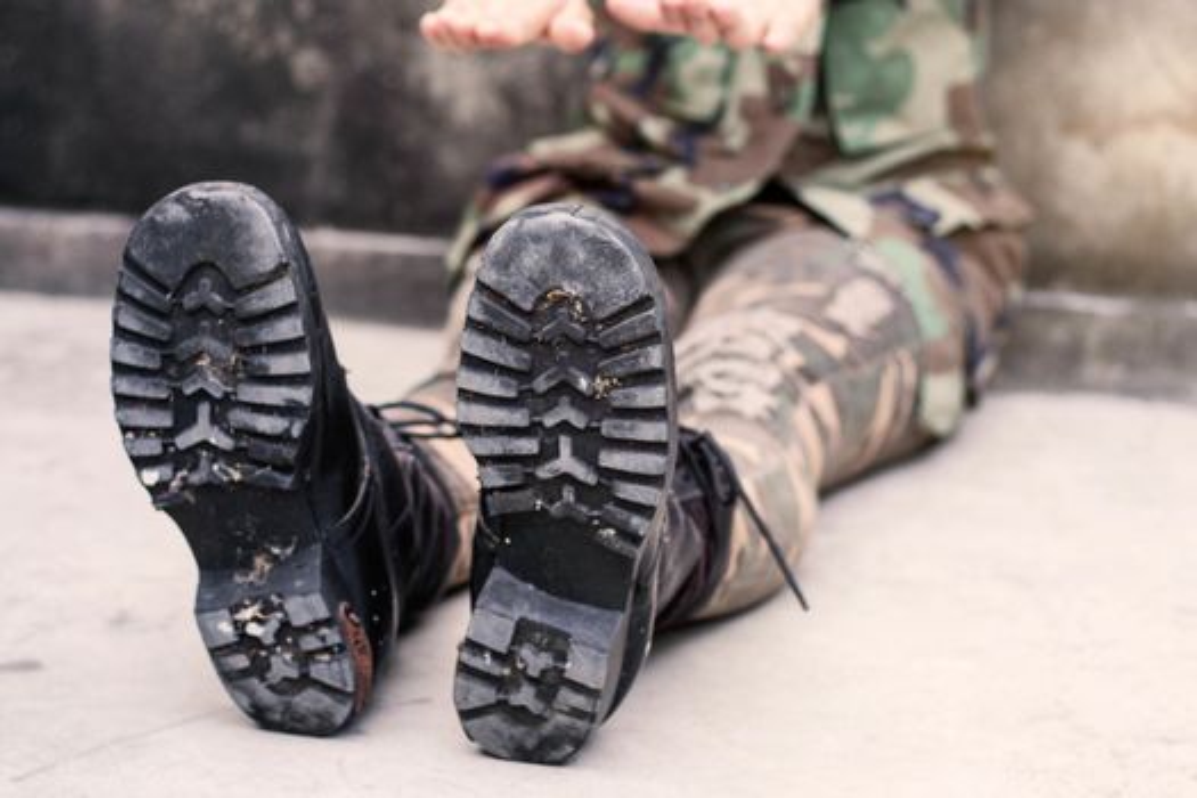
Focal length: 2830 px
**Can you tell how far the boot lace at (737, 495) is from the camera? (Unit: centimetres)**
Maybe 163.8 cm.

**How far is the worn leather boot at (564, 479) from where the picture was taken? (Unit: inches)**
Roughly 57.6 in.

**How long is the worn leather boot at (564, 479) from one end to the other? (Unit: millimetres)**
Probably 285 mm.

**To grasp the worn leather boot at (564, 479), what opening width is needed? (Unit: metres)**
Somewhere near 0.096 m.

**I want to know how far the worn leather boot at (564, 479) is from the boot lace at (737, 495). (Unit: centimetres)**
~20.2 cm

